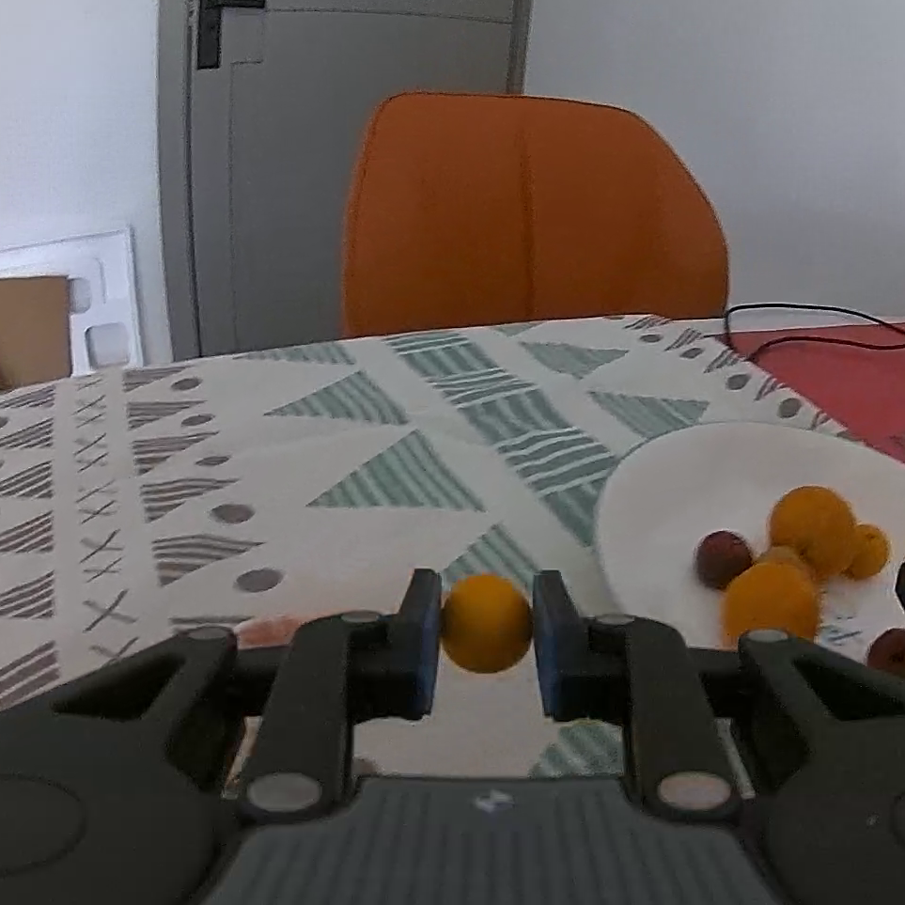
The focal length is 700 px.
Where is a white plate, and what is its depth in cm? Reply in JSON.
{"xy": [693, 483], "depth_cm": 31.2}
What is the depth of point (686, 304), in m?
0.80
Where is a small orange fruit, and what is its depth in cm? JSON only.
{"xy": [771, 593], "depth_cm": 23.5}
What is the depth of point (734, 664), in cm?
9.6
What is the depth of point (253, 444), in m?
0.35
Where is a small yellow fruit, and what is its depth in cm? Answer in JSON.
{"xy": [484, 618], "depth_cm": 12.8}
